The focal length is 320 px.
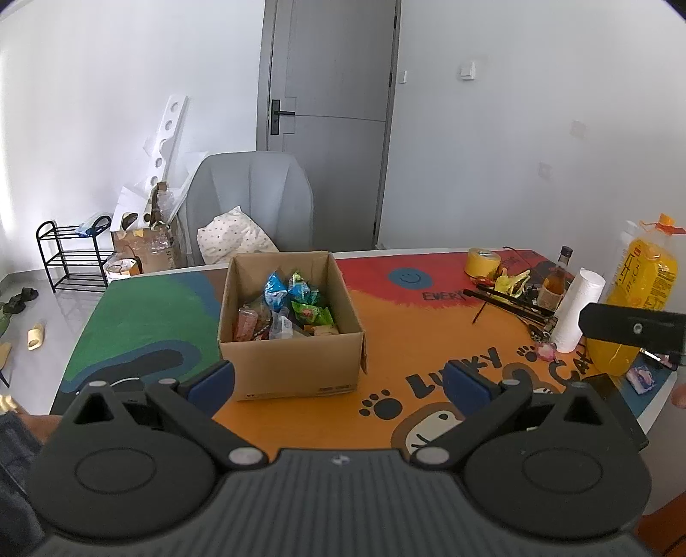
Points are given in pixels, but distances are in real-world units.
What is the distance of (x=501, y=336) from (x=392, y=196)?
1.71m

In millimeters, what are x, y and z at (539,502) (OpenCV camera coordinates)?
(36, 39, 39)

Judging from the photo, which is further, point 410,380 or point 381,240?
point 381,240

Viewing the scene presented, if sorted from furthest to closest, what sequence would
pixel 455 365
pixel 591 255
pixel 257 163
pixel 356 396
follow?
pixel 257 163
pixel 591 255
pixel 356 396
pixel 455 365

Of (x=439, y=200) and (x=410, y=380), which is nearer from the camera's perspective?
(x=410, y=380)

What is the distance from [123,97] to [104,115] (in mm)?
172

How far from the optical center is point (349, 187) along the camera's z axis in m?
2.13

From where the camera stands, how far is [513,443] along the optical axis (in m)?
0.06

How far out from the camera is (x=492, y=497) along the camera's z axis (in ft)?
0.14

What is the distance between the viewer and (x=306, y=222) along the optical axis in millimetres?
1135

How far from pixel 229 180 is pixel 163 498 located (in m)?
1.21

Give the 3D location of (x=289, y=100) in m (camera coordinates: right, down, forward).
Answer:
(-0.311, -1.166, 1.726)

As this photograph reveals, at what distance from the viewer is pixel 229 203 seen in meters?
1.12

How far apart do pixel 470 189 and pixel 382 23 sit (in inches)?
54.22

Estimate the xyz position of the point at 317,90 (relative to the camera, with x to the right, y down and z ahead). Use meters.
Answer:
(-0.141, -1.240, 1.735)

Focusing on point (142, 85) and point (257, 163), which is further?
point (142, 85)

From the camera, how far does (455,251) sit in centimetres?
81.1

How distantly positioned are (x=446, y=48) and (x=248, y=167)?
3.800ft

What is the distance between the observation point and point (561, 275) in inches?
21.01

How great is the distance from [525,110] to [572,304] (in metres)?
0.83

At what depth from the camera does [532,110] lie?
32.70 inches

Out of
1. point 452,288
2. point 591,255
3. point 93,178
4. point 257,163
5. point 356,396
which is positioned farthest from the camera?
point 93,178

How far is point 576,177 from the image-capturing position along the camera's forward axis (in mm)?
728
